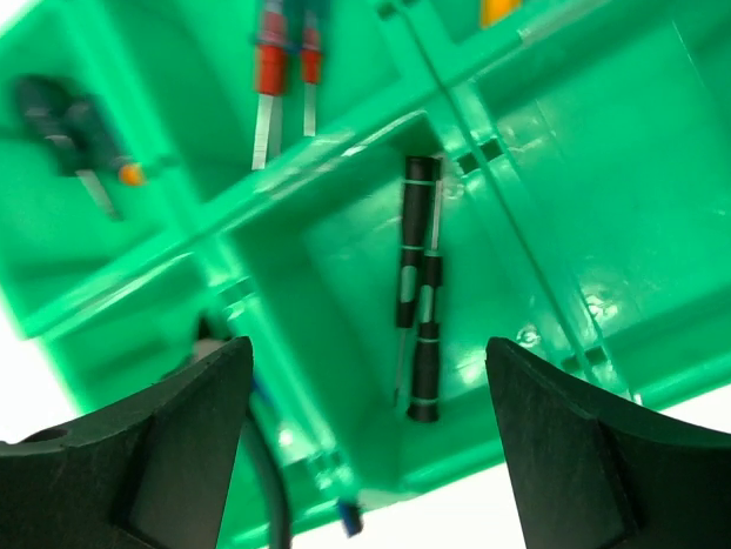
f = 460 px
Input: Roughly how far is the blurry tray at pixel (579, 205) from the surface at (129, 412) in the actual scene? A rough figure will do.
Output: 0.23 meters.
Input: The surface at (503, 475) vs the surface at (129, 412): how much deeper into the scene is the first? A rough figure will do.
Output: 0.18 meters.
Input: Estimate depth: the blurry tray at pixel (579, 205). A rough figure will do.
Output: 0.24 meters.
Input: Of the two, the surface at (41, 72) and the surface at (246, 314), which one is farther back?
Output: The surface at (41, 72).
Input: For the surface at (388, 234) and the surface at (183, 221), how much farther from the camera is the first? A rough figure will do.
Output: 0.06 meters.
